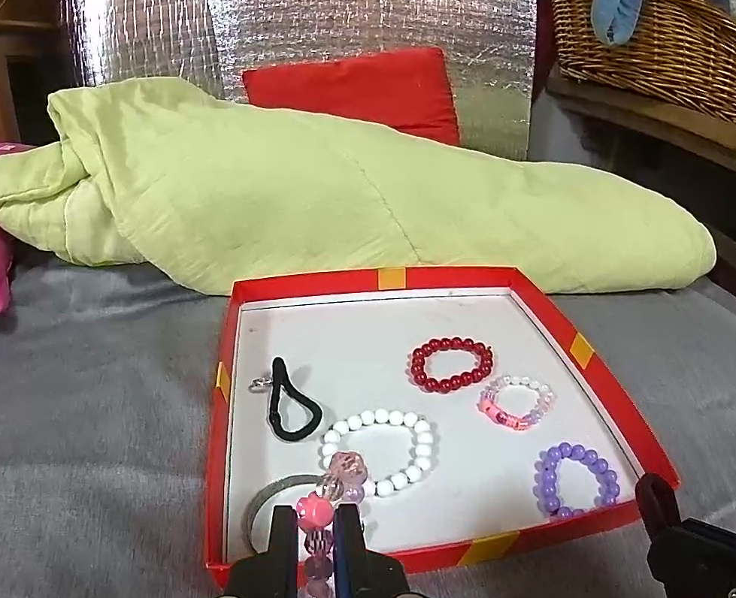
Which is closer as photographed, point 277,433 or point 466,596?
point 466,596

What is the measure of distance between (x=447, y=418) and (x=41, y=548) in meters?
0.267

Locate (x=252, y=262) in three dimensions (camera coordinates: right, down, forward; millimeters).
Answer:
(-108, -36, 427)

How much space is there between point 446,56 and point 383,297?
2.454 feet

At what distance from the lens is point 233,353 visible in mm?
337

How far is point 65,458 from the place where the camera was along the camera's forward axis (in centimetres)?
24.6

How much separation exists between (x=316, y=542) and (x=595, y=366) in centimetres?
27.1

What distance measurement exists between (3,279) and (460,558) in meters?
0.496

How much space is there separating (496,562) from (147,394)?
262mm

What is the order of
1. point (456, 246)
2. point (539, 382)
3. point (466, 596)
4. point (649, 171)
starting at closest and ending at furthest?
point (466, 596) < point (539, 382) < point (456, 246) < point (649, 171)

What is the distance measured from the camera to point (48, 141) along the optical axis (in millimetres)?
766

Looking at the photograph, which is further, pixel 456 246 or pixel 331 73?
pixel 331 73

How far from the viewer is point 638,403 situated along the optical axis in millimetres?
317

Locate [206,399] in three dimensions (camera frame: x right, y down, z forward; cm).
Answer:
(-11.4, 6.9, 30.6)

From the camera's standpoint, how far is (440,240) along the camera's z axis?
1.463 ft

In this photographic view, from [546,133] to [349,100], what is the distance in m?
0.506

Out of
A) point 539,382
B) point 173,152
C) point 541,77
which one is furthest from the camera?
point 541,77

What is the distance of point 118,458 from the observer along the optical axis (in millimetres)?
252

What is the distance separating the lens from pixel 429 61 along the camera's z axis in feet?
2.921

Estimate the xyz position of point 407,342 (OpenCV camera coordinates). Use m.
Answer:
(0.031, 0.033, 0.363)

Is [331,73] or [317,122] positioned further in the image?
[331,73]

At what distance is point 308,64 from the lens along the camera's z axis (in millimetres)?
868

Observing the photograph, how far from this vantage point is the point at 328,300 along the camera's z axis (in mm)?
412
